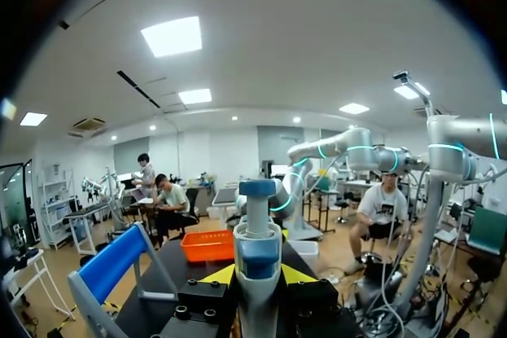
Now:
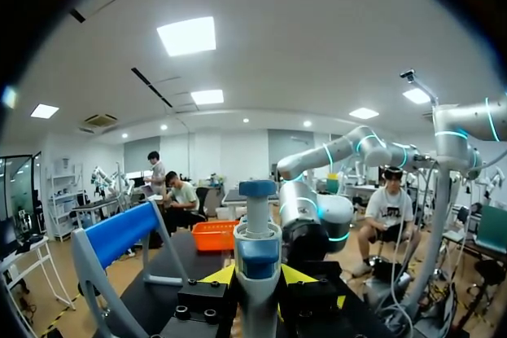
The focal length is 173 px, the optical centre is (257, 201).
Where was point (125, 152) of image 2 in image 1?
[115, 154]
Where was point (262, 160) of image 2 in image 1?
[252, 157]
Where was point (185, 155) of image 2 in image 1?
[174, 154]
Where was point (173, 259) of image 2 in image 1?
[164, 277]
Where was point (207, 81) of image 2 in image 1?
[194, 81]
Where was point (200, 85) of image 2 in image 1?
[188, 85]
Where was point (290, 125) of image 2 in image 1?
[279, 121]
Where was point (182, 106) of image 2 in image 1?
[170, 106]
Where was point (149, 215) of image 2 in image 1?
[137, 239]
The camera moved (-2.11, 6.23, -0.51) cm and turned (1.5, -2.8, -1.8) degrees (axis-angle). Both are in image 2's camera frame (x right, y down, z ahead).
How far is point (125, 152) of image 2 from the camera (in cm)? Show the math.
Match in image 1: (115, 154)
Lens distortion: too large to triangulate
Depth by eye ≈ 485.9 cm
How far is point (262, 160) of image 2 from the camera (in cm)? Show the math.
Match in image 1: (252, 157)
Lens distortion: small
Corrected for the turn = (252, 157) rotated by (-1.5, 2.8, 1.8) degrees = (262, 162)
Disparity in y = 162 - 160 = 2 px, too small to triangulate
Depth by eye ≈ 546.1 cm
